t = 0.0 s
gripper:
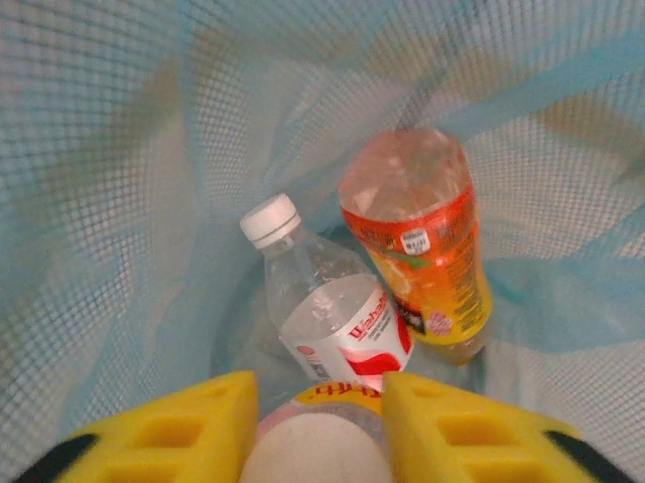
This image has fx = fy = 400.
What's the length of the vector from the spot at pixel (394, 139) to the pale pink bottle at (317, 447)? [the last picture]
~5.9 inches.
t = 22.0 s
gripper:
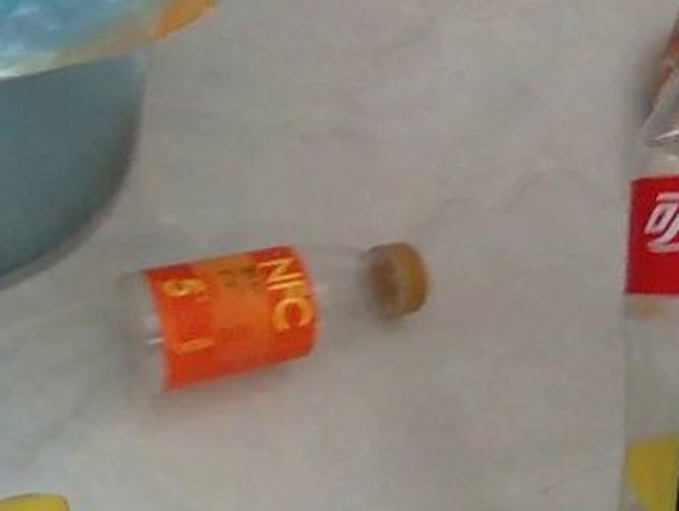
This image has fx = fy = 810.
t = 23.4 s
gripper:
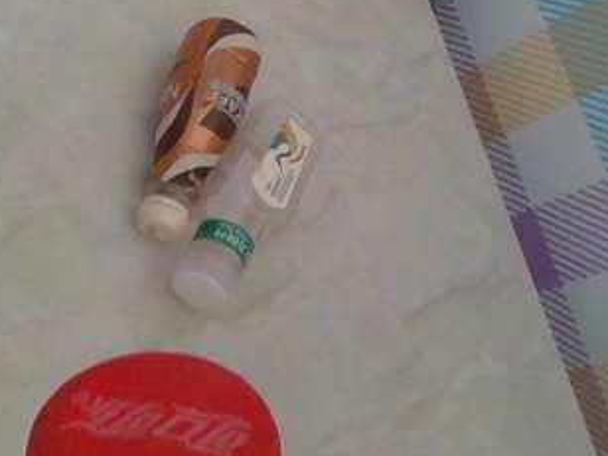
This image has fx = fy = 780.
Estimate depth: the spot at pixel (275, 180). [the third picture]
~20.8 inches.
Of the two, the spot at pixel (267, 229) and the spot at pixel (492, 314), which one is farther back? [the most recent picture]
The spot at pixel (492, 314).
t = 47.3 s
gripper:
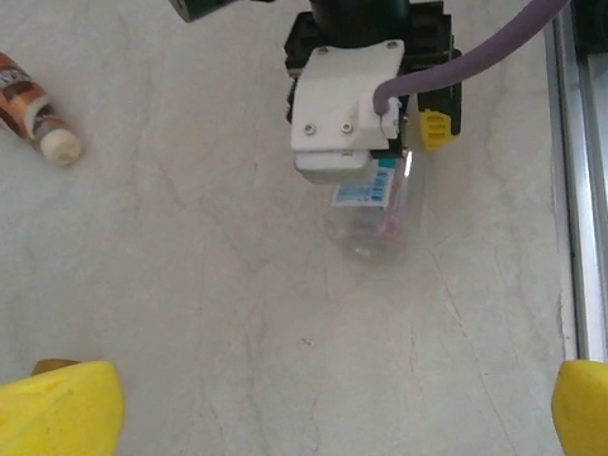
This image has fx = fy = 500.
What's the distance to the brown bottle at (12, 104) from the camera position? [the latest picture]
~19.1 inches.
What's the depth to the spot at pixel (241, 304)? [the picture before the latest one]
~21.6 inches.
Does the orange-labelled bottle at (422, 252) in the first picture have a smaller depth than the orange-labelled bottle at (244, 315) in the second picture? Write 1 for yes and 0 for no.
1
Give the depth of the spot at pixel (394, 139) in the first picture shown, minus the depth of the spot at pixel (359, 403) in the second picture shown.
-9.6 inches.
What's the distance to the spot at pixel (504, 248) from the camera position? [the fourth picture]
~13.1 inches.
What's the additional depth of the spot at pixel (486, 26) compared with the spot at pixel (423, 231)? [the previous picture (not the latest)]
~7.5 inches.
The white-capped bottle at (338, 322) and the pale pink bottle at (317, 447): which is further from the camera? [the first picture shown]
The white-capped bottle.
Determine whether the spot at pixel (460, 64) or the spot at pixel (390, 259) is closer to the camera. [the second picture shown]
The spot at pixel (390, 259).
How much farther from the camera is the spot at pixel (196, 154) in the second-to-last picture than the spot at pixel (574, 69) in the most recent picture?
5.5 inches.
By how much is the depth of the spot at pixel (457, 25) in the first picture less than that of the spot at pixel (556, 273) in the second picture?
14.2 inches.
